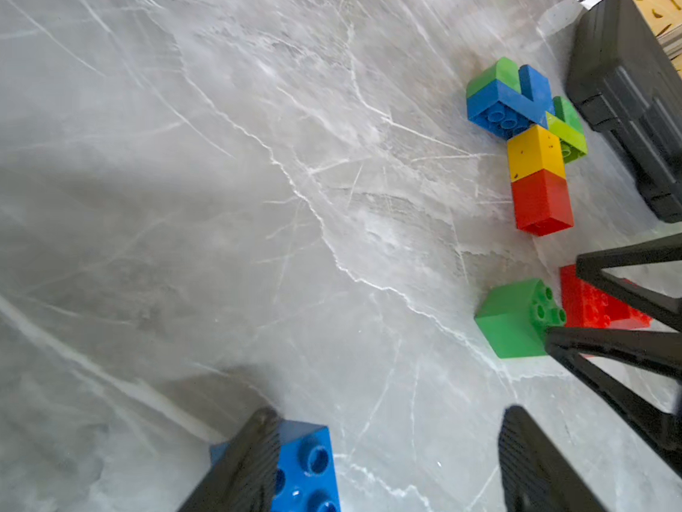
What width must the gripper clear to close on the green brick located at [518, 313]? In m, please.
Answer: 0.048 m
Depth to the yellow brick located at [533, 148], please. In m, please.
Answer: 0.329 m
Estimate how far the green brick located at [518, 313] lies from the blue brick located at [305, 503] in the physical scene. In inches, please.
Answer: 6.1 in
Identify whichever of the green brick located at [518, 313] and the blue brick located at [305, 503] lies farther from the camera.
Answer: the green brick
